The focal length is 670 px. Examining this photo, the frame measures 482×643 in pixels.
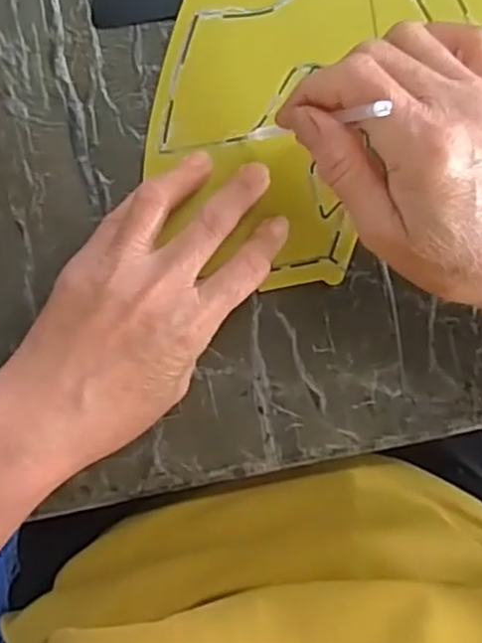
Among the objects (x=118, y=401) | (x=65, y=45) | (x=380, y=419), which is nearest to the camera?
(x=118, y=401)

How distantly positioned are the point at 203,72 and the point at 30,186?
10.4cm

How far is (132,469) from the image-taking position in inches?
13.69

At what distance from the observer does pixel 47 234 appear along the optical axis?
1.082 feet

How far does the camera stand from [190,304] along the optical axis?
0.948 feet

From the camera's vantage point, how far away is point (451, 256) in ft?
0.831

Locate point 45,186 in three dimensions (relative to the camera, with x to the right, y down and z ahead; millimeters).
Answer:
(-99, -69, 326)

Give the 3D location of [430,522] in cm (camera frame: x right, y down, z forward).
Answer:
(10.1, 10.4, 39.3)

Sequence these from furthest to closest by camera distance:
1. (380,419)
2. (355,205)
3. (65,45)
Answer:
1. (380,419)
2. (65,45)
3. (355,205)

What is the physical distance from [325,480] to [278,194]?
162mm

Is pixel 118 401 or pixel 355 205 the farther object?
pixel 118 401

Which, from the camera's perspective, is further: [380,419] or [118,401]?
[380,419]

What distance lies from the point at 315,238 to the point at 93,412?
5.36 inches

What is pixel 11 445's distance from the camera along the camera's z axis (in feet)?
0.903

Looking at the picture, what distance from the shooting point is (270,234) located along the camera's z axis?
32.2 cm

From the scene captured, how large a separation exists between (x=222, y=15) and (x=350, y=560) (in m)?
0.275

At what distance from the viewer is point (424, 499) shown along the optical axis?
404mm

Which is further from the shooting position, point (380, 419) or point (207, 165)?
point (380, 419)

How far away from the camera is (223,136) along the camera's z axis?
1.073 feet

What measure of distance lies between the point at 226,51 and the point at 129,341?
15.1 centimetres

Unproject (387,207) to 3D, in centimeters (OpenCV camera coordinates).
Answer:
(5.4, -4.5, 25.3)

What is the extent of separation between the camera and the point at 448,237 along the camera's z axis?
0.811 feet
